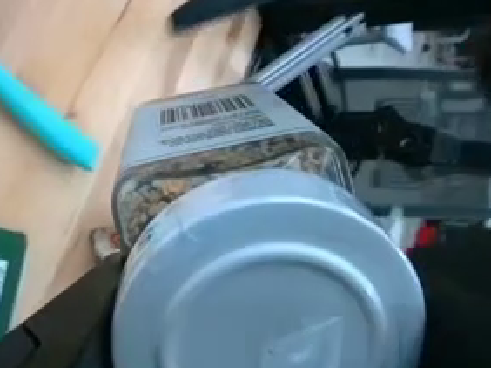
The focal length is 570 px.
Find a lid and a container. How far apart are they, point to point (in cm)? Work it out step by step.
Lid: pixel (269, 320), depth ≈ 7.7 cm
Container: pixel (208, 135), depth ≈ 11.2 cm
Difference in the image plane ≈ 2.9 cm
Depth difference = 11.2 - 7.7 = 3.5 cm
Total distance = √(difference in the image plane² + depth difference²) = √(2.9² + 3.5²) = 4.5 cm
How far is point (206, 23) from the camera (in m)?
0.126
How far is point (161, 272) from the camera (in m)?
0.074
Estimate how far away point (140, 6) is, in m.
0.414
